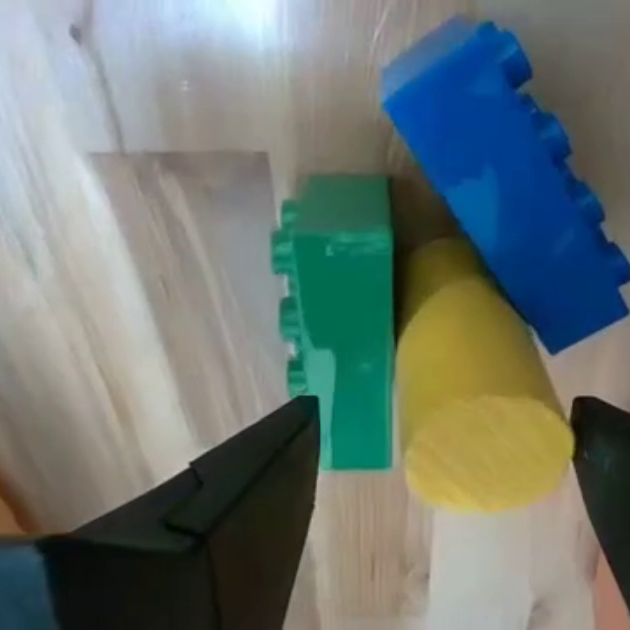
On which side, left or right, of the fingers is the green block seen at <338, 333>?
Answer: left
side-to-side offset of the blue block seen at <504, 175> from fingertips
Answer in millimeters. Count right as positive.
Answer: 8
Measure the sideways offset of the yellow cylinder seen at <469, 394> from the jaws. Answer in millimeters. Use signs: + is right.
Answer: 2
fingertips to the green block seen at <338, 333>, forward component along the gripper's axis only? Answer in millimeters.
Answer: 10
camera view, up or down, to get the fingers pointed at the blue block seen at <504, 175>
Answer: up
